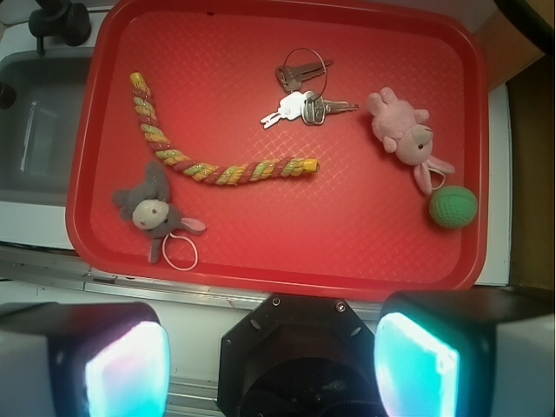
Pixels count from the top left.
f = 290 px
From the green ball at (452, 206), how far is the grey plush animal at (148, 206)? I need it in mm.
278 mm
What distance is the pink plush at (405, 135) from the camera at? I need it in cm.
26.4 cm
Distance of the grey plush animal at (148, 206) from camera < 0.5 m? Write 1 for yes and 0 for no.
1
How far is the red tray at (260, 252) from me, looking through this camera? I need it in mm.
284 mm
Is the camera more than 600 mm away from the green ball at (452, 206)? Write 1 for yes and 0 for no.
0
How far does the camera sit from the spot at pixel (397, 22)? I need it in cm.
29.3 cm
